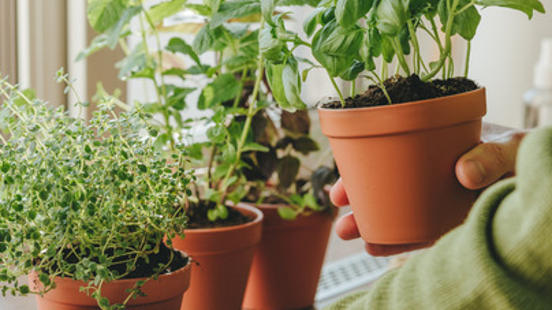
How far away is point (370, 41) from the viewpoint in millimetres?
867

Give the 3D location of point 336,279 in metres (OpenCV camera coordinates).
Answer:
(0.09, 0.19, 1.46)

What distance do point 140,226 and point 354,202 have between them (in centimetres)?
22

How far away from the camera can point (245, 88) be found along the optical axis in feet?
4.12

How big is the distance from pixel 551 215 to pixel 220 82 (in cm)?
61

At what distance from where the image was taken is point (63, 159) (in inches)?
33.7

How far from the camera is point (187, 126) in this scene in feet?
3.70

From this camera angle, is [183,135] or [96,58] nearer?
[183,135]

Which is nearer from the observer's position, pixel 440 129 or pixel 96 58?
pixel 440 129

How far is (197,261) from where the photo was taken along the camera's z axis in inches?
41.4

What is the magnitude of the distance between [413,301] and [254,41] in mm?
527

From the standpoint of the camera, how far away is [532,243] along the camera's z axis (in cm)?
59

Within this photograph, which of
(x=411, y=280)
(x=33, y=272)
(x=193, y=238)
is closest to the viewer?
(x=411, y=280)

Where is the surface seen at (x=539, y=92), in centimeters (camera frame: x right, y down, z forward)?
(67, -16, 244)

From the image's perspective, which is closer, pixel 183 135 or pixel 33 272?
pixel 33 272

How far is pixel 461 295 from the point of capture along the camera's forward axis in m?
0.61

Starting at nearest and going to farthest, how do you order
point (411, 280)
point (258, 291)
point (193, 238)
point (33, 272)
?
1. point (411, 280)
2. point (33, 272)
3. point (193, 238)
4. point (258, 291)

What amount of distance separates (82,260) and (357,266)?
781mm

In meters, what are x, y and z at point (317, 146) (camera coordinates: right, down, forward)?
(0.05, -0.01, 1.24)

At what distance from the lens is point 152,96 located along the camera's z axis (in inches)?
66.6

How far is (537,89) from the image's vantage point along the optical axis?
245 centimetres

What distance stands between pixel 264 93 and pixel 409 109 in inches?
15.1

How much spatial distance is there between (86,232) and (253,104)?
323 mm
